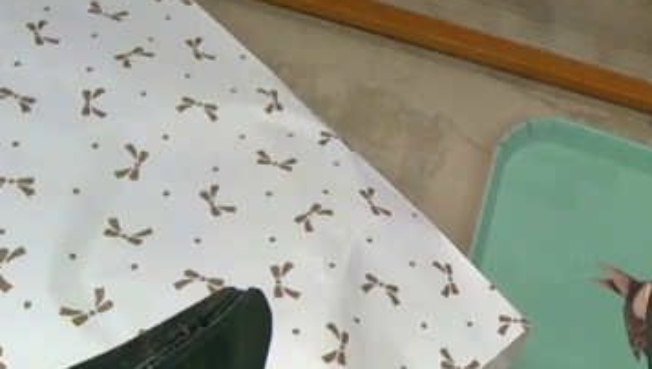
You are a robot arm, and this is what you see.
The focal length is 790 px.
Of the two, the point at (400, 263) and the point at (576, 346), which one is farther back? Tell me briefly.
The point at (576, 346), it's more distant.

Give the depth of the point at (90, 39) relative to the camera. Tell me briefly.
Close to 38.3 centimeters.

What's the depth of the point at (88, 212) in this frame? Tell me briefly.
Looks like 32.5 centimeters.

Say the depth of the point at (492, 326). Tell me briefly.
32.9 centimeters.

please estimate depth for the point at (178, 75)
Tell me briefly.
The depth is 37.8 centimeters.

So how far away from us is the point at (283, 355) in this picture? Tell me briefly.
About 28.4 centimeters.

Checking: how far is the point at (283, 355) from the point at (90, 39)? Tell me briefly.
It's about 18.3 centimeters.

